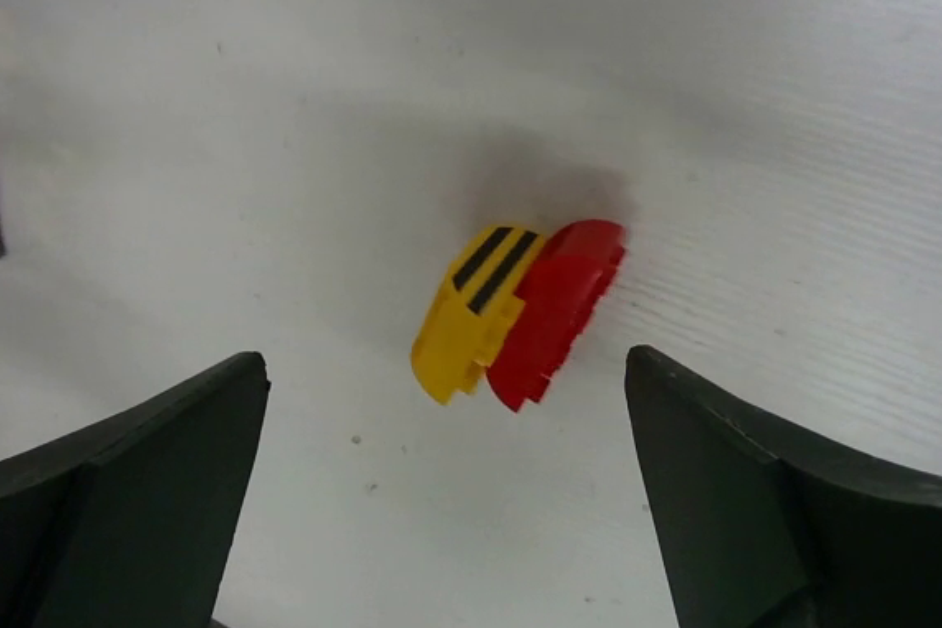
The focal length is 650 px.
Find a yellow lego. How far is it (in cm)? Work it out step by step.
Location: (473, 314)
Edges: (438, 293), (509, 328)
Size in the image = sqrt((509 - 438)**2 + (328 - 293)**2) = 79 px
Actual size ~ 2.2 cm
Distance = focal length * actual size / size in the image = 650 * 2.2 / 79 = 18.1 cm
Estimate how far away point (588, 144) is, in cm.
20.3
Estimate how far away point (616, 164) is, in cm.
20.3
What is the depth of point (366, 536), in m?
0.33
